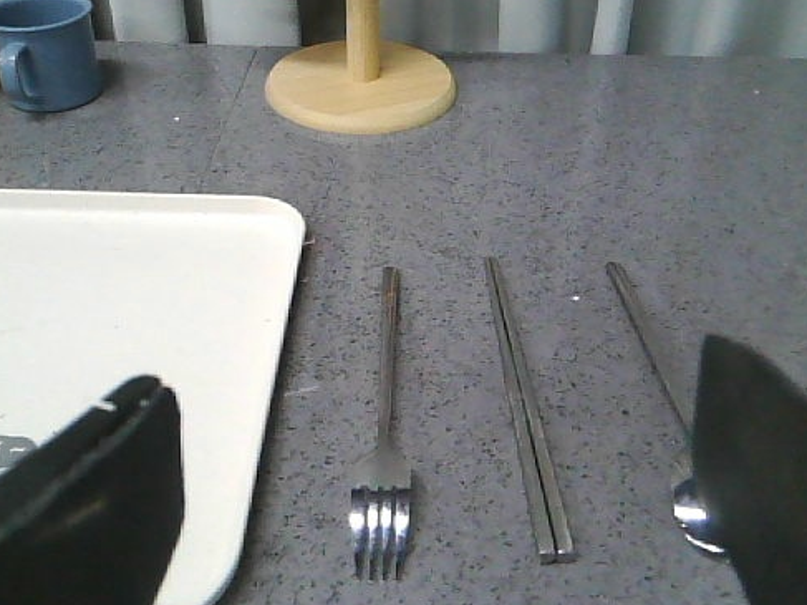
When the fork and the tray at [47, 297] are compared by distance to the fingertips, the closer is the fork.
